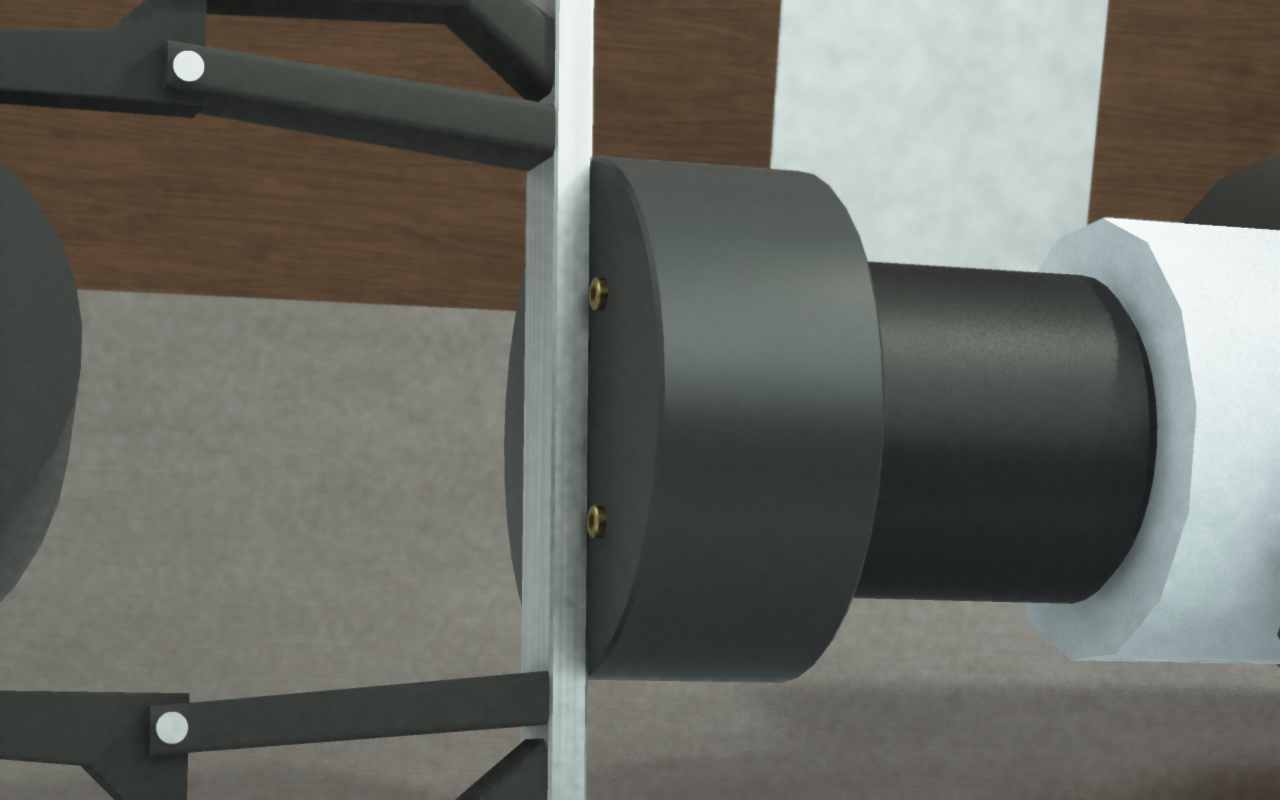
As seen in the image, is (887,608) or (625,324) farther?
(887,608)

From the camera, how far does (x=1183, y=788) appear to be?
530mm

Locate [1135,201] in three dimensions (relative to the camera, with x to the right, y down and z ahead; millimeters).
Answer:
(669, -268, 4050)

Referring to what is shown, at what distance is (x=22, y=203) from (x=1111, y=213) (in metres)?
3.753

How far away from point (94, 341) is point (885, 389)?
383mm

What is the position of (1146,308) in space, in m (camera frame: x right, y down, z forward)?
(0.079, -0.014, 0.468)

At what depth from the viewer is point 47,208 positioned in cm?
431.3

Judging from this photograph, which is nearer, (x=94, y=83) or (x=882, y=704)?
(x=94, y=83)

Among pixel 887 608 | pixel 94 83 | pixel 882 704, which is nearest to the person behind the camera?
pixel 94 83

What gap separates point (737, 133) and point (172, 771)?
3718 millimetres

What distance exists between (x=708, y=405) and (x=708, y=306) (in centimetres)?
1.5

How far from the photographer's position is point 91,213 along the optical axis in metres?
4.303

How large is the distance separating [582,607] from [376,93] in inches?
3.24

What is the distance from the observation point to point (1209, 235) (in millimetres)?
481

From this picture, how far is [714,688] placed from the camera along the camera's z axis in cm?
56.5

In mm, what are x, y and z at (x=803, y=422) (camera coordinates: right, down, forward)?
(23, 3, 427)

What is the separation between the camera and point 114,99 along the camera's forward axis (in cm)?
43.6

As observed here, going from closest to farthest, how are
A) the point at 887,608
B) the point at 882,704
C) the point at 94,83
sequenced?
the point at 94,83, the point at 882,704, the point at 887,608

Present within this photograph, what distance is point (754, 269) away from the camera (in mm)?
432

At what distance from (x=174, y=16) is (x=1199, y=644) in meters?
0.186

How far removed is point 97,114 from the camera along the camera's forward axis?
13.988 ft

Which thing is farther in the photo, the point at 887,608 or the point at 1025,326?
the point at 887,608

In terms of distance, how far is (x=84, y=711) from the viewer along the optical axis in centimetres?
42.4
